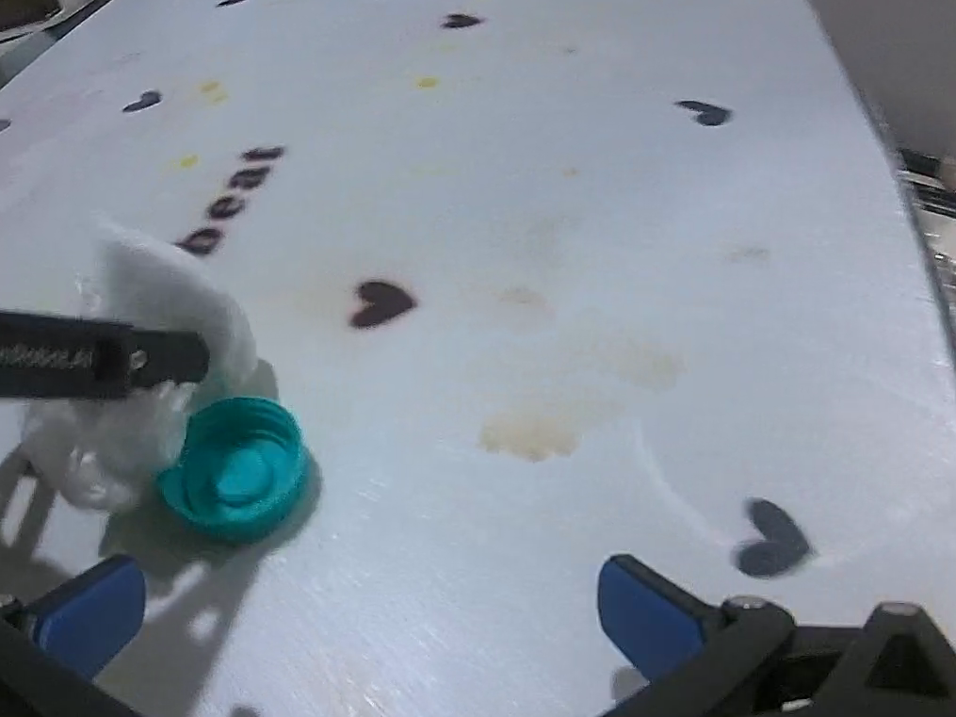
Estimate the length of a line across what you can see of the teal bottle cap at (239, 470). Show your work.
True span ≈ 5.1 cm
Edges: (203, 534), (278, 403)
Span in pixels = √((278 - 203)² + (534 - 403)²) = 151 px
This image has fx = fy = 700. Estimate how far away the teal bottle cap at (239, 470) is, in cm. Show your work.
Depth = focal length × true span / span in pixels = 700 × 5.1 / 151 = 23.6 cm
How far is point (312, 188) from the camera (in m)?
0.345
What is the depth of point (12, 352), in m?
0.142
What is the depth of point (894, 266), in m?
0.253
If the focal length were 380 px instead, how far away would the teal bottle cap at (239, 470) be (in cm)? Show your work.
Depth = focal length × true span / span in pixels = 380 × 5.1 / 151 = 12.8 cm
